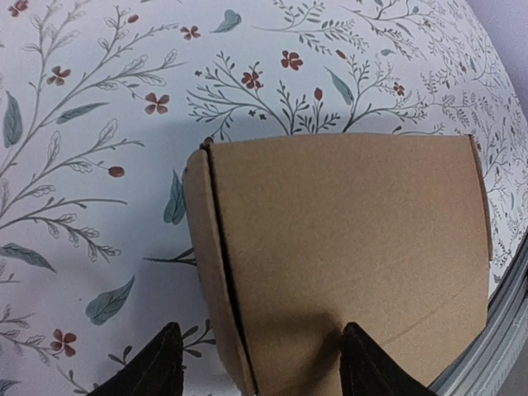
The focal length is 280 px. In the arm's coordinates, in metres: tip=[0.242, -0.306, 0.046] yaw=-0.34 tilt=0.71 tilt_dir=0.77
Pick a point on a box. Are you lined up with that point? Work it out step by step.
Box: pixel (322, 233)
Spot straight below the gripper: (262, 339)
Error right in the image ≈ 0.019 m
Error up in the image ≈ 0.040 m
Image right, in the arm's axes = (cos(yaw), sin(yaw)) = (cos(-0.34), sin(-0.34)) = (0.943, -0.333)
Image up, in the arm's axes = (-sin(yaw), cos(yaw)) = (0.333, 0.943)
Move = error right × image right + error up × image up = 0.019 × (0.943, -0.333) + 0.040 × (0.333, 0.943) = (0.031, 0.031) m
Target = tip + move = (0.242, -0.306) + (0.031, 0.031) = (0.273, -0.275) m
Distance to move = √(0.031² + 0.031²) = 0.044 m
Lined up (within 0.02 m)? 0.044 ≥ 0.02, so no
